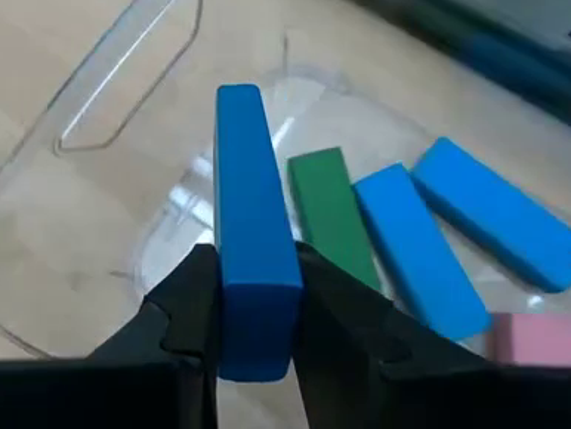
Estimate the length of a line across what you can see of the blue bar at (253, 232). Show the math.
Actual size ≈ 1.4 cm
Edge pixels: (216, 234), (290, 231)
Size in the image = √((290 - 216)² + (234 - 231)²) = 74 px
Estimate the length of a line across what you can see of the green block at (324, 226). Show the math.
Actual size ≈ 2.5 cm
Edge pixels: (303, 233), (360, 215)
Size in the image = √((360 - 303)² + (233 - 215)²) = 60 px
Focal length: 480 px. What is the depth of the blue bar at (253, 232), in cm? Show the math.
Depth = focal length × actual size / size in the image = 480 × 1.4 / 74 = 9.1 cm
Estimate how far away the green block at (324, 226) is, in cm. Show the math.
Depth = focal length × actual size / size in the image = 480 × 2.5 / 60 = 20.0 cm
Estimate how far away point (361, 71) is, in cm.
24.0
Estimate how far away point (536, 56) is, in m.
0.21
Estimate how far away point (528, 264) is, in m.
0.19
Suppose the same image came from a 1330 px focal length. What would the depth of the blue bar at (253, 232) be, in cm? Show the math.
Depth = focal length × actual size / size in the image = 1330 × 1.4 / 74 = 25.2 cm
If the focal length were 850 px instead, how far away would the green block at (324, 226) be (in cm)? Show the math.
Depth = focal length × actual size / size in the image = 850 × 2.5 / 60 = 35.4 cm
